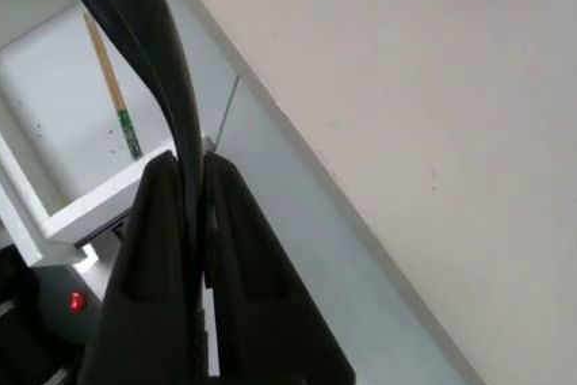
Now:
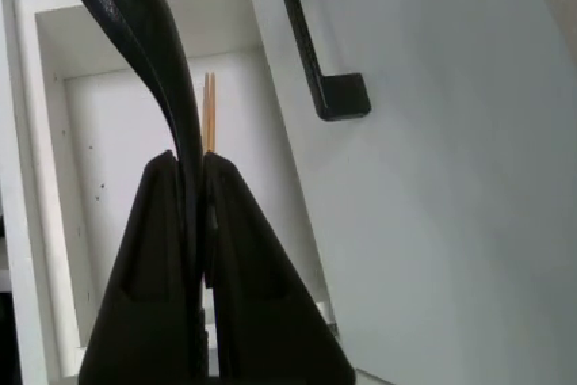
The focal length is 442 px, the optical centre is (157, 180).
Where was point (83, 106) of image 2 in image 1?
[3, 75]
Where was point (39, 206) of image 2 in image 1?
out of view
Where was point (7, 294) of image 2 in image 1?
[11, 249]
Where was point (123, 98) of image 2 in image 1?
[32, 55]
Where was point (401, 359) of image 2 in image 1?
[208, 107]
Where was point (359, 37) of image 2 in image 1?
out of view
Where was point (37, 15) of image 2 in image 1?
out of view
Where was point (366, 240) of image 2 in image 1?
hidden
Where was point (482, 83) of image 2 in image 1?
out of view
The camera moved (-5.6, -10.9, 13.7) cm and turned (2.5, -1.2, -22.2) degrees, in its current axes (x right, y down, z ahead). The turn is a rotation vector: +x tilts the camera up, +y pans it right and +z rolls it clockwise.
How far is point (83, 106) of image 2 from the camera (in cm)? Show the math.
Match in image 1: (3, 75)
Lens distortion: small
With the camera's turn undone = (3, 75) rotated by (-2.5, 1.2, 22.2) degrees = (61, 48)
Shift in y = 48 - 106 = -58 px
Pixels from centre = 48 - 180 = -132 px
Depth = (focal length * move down - pixels from centre * move ahead) / shift = (442 * (-10.9) - (-132) * 13.7) / (-58) = (-4817.8 - (-1808.4)) / (-58) = -3009.4 / (-58) = 51.9 cm
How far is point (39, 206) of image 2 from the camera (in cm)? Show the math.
Match in image 1: out of view, so can't triangulate
Estimated depth: about 35.1 cm
